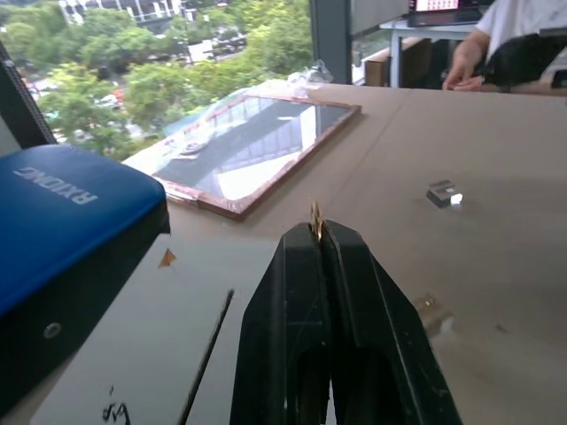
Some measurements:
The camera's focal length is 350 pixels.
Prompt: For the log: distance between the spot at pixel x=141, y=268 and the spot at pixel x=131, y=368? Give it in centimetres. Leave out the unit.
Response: 5.9

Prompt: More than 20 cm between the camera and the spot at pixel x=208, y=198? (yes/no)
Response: Yes.

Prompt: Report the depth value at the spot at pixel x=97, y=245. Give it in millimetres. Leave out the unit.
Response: 278

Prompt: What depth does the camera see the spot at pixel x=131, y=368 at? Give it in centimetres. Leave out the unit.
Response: 13.6

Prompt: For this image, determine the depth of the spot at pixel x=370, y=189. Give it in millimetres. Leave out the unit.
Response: 463

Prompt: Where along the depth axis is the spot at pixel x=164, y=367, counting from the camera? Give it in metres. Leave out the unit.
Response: 0.135

